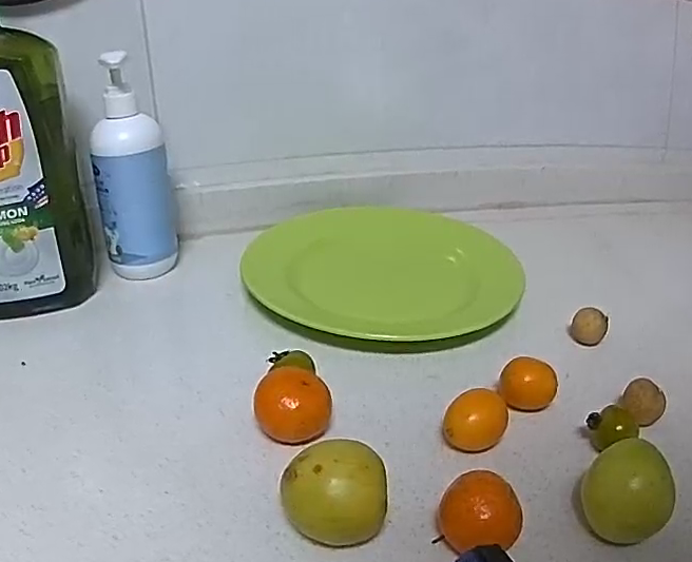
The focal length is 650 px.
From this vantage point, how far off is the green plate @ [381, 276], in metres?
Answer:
0.517 m
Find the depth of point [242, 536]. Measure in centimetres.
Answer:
28.9 cm
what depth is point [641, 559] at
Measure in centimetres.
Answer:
28.2 cm
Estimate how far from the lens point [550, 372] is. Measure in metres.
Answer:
0.378 m
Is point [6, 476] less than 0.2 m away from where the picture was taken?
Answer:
no
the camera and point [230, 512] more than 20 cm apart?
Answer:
yes
